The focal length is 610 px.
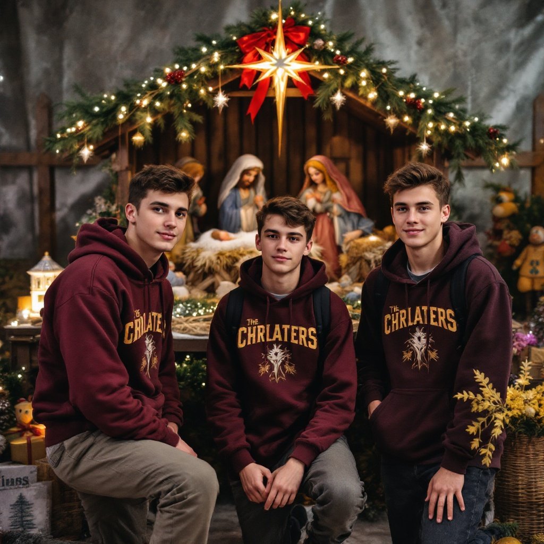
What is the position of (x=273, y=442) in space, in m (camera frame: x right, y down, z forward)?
(0.01, 0.75, 2.67)

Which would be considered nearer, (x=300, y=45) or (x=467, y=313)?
(x=467, y=313)

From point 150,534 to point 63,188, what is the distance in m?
4.51

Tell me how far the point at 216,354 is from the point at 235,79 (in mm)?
2901

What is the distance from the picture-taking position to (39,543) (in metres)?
2.77

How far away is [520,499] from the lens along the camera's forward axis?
3.08 m

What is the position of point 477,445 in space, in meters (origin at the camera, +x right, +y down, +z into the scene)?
(0.76, 0.64, 2.27)

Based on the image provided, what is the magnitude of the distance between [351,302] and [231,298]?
1820 mm

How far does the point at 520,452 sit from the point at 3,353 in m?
4.78

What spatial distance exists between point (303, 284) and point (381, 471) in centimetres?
93

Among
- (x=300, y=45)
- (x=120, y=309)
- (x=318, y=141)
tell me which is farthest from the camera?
(x=318, y=141)

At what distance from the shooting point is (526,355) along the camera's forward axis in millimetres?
4512

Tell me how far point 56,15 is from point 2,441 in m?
5.03

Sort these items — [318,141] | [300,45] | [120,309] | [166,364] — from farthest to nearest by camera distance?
[318,141]
[300,45]
[166,364]
[120,309]

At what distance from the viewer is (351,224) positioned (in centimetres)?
530

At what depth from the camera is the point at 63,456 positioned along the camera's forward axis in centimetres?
237

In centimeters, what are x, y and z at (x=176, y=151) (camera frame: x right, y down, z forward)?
(-89, -112, 570)

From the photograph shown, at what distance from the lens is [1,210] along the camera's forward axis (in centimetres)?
675

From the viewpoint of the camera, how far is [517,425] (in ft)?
9.95

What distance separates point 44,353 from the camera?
2424 mm

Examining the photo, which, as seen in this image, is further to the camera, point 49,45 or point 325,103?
point 49,45

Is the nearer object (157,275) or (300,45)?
(157,275)

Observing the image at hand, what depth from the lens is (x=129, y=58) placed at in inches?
263
